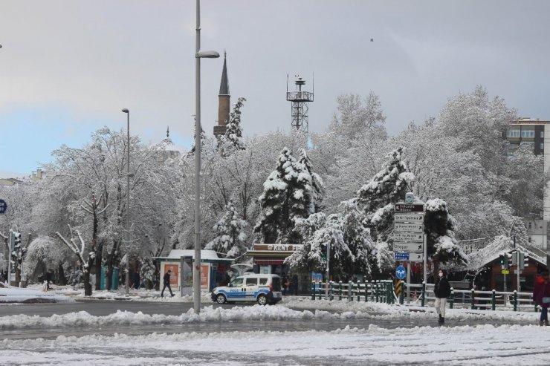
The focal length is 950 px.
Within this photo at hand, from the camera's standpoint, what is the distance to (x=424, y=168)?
70.8 metres

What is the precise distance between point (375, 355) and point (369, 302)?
27815 millimetres

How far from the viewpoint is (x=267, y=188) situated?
74688mm

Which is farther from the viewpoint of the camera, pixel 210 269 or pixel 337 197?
pixel 337 197

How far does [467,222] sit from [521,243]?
4.94 metres

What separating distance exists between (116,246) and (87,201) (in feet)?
12.9

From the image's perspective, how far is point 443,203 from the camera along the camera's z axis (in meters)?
60.0

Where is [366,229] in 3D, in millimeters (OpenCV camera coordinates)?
(5593, 2853, 57875)

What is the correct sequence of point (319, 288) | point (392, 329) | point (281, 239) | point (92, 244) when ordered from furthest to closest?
1. point (281, 239)
2. point (92, 244)
3. point (319, 288)
4. point (392, 329)

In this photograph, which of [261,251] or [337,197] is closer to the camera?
[261,251]

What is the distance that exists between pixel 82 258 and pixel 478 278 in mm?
25056

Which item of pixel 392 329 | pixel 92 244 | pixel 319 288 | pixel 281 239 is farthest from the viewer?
pixel 281 239

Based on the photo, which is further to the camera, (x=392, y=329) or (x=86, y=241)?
(x=86, y=241)

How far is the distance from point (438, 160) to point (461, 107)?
1064 centimetres

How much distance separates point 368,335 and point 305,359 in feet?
21.7

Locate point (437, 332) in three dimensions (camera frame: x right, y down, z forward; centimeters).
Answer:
(386, 355, 2255)

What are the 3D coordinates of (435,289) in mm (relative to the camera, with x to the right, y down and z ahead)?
(4958, 3275, 29266)

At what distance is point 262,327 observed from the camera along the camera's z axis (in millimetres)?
24750

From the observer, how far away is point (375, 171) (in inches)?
2913

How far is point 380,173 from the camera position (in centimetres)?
6519

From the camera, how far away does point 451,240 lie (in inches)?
2324

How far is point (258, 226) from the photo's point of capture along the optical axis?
246ft

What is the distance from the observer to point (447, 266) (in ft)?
196
